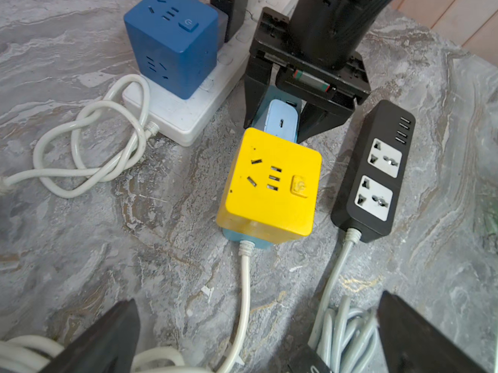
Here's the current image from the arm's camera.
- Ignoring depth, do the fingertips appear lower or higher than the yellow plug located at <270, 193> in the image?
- Lower.
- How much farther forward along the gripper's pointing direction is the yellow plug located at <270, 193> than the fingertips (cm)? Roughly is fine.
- About 8cm.
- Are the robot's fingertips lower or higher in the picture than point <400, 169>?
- Lower.
